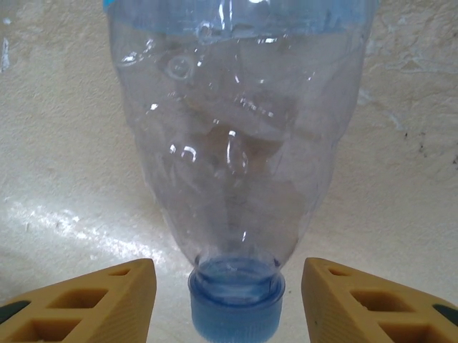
To get the tool pointing straight at the blue-capped bottle, which way do I go and by how much? (in m) No need to be exact.
0.00 metres to the right / 0.05 metres up

